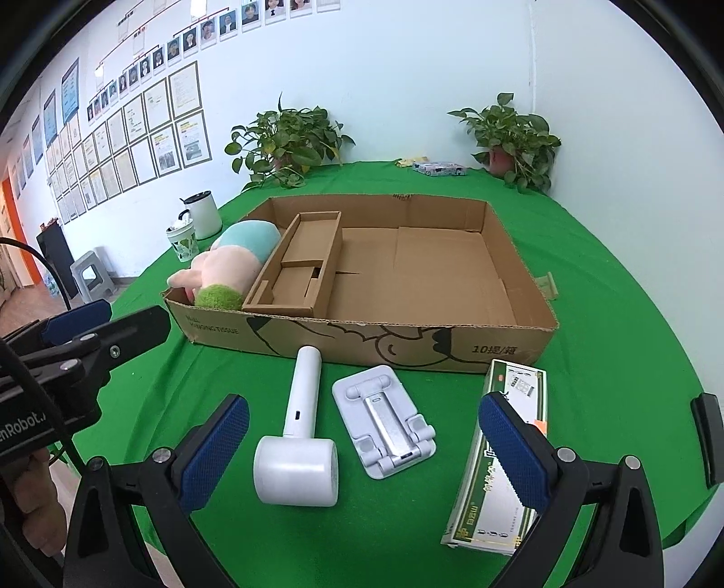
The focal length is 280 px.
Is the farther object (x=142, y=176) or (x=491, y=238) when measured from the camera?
(x=142, y=176)

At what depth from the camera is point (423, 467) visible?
0.235m

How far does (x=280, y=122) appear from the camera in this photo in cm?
104.7

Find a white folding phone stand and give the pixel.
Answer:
(384, 421)

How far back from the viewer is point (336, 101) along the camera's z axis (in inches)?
44.36

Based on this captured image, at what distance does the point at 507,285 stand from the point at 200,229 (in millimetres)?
736

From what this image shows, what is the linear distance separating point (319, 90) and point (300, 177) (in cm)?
55.8

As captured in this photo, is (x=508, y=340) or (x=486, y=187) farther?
(x=486, y=187)

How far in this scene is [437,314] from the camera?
37.1 centimetres

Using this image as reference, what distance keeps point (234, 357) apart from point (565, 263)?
0.641 meters

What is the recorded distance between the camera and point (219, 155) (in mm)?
1396

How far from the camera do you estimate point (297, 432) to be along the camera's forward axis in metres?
0.222

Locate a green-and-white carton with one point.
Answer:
(494,494)

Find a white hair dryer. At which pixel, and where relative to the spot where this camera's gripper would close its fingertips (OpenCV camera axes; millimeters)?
(301,429), offset (-55, 65, 97)

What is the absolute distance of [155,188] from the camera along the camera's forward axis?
5.235ft

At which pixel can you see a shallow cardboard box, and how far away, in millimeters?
[407, 343], 285 millimeters

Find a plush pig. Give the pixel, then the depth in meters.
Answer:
(226,266), 0.351 meters

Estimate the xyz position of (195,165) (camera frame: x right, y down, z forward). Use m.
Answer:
(-1.131, -1.004, 1.452)

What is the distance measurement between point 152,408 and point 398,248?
1.594 ft

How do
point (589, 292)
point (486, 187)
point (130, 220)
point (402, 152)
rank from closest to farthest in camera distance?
point (589, 292) → point (486, 187) → point (402, 152) → point (130, 220)

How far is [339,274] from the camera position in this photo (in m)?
0.463

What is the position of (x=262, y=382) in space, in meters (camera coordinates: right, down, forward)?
(-0.121, 0.083, 0.315)
